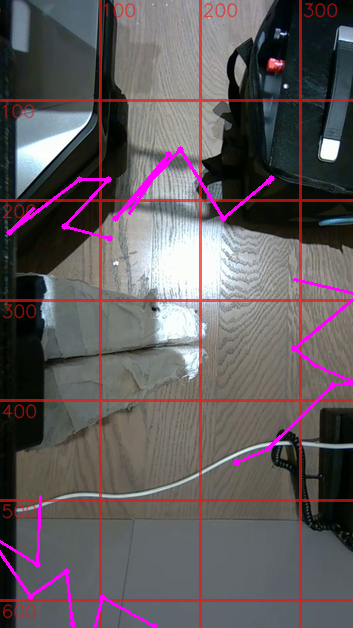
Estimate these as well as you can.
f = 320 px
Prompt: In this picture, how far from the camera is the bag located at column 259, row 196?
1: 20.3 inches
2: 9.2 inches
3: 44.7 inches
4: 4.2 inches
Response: 1

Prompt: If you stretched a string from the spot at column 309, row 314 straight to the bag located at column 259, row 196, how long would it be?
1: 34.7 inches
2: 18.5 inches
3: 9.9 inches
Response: 3

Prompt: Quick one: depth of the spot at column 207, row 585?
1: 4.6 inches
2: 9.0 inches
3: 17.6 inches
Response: 3

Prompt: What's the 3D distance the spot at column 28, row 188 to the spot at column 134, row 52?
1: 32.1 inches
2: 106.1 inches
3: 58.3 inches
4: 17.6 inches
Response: 4

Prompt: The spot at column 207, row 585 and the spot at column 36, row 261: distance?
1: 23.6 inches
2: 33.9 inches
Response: 1

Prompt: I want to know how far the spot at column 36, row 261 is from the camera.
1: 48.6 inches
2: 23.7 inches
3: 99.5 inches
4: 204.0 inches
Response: 2

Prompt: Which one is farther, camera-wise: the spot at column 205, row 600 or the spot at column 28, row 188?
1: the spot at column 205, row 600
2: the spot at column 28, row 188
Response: 1

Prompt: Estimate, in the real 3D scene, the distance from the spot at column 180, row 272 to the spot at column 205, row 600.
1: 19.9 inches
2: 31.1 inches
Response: 1

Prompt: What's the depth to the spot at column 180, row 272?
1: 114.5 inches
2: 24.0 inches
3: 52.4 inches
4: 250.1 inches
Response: 2

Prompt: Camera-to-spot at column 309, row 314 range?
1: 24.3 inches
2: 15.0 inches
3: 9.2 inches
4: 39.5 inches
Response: 1

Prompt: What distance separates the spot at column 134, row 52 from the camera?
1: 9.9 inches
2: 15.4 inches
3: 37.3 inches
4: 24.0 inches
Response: 4

